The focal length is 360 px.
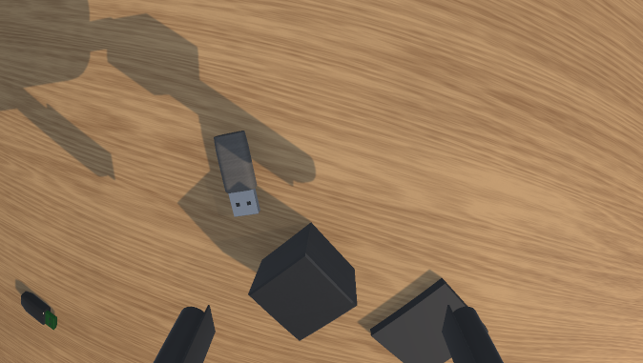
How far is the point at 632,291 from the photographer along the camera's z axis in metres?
0.173

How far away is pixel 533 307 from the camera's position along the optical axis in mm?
177

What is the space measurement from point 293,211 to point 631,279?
0.228m

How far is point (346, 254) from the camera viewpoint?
0.171 m

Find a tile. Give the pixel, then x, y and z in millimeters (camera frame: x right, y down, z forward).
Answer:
[420,329], at (53, 79, 175)

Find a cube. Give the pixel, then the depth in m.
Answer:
[304,283], 0.139 m

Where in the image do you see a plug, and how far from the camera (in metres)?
(238,172), 0.153 metres

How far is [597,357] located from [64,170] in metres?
0.383

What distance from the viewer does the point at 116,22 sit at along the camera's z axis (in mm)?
143

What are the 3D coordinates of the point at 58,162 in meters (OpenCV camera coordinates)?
(-0.150, -0.011, 0.165)

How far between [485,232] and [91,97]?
8.37 inches

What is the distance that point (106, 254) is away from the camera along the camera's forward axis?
17.9 cm

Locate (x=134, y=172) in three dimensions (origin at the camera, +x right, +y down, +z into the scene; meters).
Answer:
(-0.095, -0.004, 0.164)

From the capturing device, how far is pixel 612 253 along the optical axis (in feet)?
0.543

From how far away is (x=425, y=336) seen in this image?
17.6 cm

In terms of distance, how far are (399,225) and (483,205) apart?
4.3cm

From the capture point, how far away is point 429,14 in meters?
0.138
